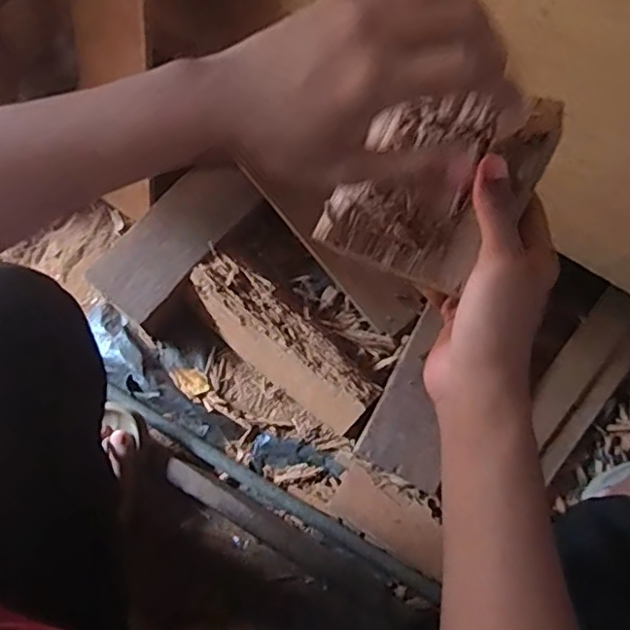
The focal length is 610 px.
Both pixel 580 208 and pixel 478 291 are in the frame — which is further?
pixel 580 208

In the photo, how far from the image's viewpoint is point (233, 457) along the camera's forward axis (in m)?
0.851

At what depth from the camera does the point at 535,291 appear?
34.7cm

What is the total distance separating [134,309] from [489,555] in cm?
62.4

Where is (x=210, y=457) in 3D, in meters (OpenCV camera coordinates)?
(-0.146, 0.200, 0.852)

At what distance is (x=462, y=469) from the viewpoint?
355 millimetres

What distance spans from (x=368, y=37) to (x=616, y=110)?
50.3 cm

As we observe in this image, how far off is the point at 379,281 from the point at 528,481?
0.611 m

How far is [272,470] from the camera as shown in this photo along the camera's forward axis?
0.848 metres

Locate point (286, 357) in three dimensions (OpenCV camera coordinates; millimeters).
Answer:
(-40, 59, 855)

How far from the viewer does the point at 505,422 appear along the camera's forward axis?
13.21 inches

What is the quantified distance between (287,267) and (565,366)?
43.4 centimetres

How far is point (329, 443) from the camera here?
0.863 meters

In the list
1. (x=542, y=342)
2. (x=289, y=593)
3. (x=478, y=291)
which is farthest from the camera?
(x=542, y=342)

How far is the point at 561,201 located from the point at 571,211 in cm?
2.5

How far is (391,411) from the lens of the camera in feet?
2.713

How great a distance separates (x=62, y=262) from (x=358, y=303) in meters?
0.484

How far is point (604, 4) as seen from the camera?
22.84 inches

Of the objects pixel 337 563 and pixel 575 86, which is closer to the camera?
pixel 575 86

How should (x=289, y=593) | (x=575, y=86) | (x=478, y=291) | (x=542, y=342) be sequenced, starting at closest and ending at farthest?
(x=478, y=291) < (x=575, y=86) < (x=289, y=593) < (x=542, y=342)

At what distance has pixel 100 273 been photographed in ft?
2.870

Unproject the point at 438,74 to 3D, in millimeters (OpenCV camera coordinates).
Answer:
(58, -113, 286)

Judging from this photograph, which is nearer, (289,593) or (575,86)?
(575,86)
